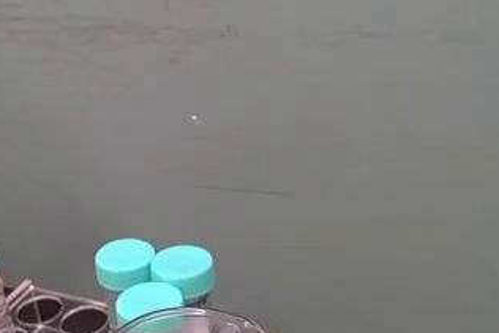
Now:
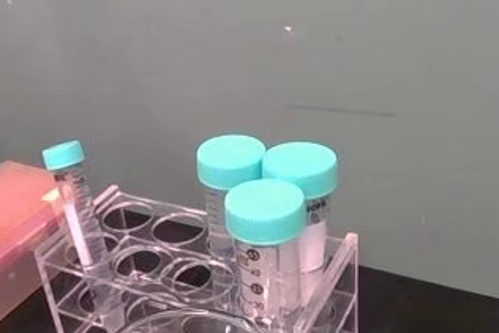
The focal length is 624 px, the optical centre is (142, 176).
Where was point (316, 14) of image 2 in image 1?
[218, 106]
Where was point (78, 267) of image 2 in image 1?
out of view
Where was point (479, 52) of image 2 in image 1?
[358, 140]
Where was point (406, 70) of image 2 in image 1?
[299, 155]
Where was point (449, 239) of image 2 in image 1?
[348, 305]
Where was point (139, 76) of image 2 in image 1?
[60, 159]
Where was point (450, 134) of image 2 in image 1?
[341, 211]
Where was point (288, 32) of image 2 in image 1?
[194, 121]
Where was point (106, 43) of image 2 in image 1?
[28, 129]
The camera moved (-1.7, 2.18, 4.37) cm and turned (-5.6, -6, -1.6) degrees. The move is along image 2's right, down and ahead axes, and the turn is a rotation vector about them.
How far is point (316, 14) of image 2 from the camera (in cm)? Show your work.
In image 1: (218, 106)
Lens distortion: small
With the camera's turn undone = (218, 106) rotated by (5.6, 6, 1.6) degrees = (290, 45)
Parallax in y = 45 - 14 = 31 px
Pixels from centre = 45 - 176 = -131 px
Depth = (focal length · move down - pixels from centre · move ahead) / parallax = (624 · 2.18 - (-131) · 4.37) / 31 = (1360.32 - (-572.47)) / 31 = 1932.79 / 31 = 62.3 cm
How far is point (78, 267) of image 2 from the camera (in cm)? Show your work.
In image 1: out of view, so can't triangulate
Depth by eye ≈ 34.0 cm
